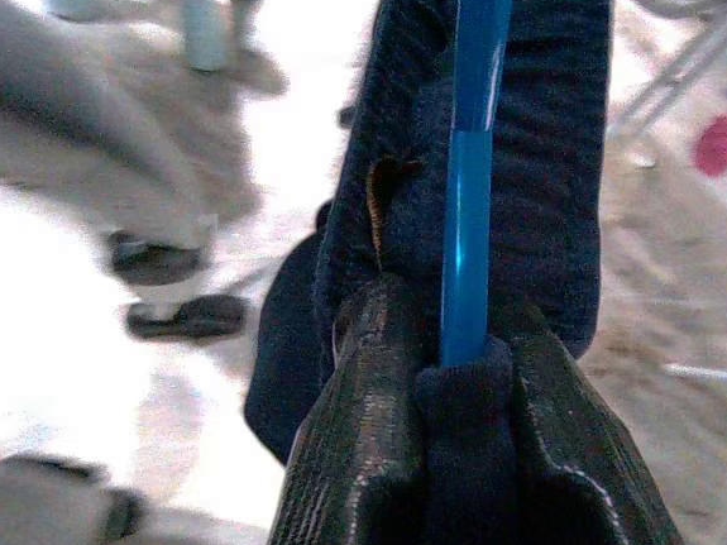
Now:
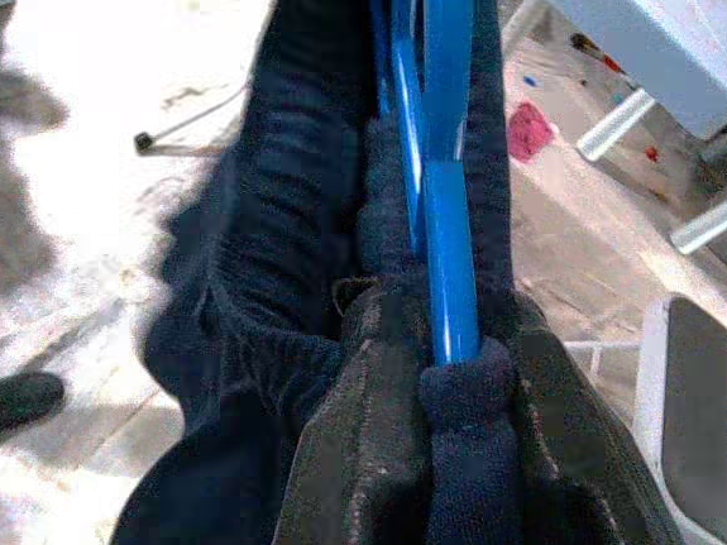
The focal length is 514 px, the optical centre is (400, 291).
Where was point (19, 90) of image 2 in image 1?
[257, 64]
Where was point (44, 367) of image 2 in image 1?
[242, 292]
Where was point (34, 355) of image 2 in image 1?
[236, 281]
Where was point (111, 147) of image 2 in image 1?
[318, 117]
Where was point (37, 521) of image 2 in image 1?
[218, 416]
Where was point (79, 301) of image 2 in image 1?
[274, 244]
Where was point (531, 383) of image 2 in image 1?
on the gripper
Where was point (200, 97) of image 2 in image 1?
hidden
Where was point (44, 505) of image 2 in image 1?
[225, 404]
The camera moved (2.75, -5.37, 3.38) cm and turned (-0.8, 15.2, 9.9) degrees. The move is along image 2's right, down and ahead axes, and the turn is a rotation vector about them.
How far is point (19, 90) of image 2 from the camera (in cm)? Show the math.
Match in image 1: (257, 64)
Lens distortion: small
Without the rotation = (257, 64) rotated by (0.8, -15.2, -9.9) degrees = (48, 69)
Disparity in x = 48 - 19 = 29 px
Pixels from centre = 48 - 400 = -352 px
Depth = (focal length * move right - pixels from centre * move ahead) / disparity = (514 * 2.75 - (-352) * 3.38) / 29 = (1413.5 - (-1189.76)) / 29 = 2603.26 / 29 = 89.8 cm
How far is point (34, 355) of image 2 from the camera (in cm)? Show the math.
Match in image 1: (236, 281)
Lens distortion: small
Without the rotation = (236, 281) rotated by (0.8, -15.2, -9.9) degrees = (68, 317)
Disparity in y = 317 - 355 = -38 px
Pixels from centre = 317 - 291 = 26 px
Depth = (focal length * move down - pixels from centre * move ahead) / disparity = (514 * (-5.37) - 26 * 3.38) / (-38) = (-2760.18 - 87.88) / (-38) = -2848.06 / (-38) = 74.9 cm
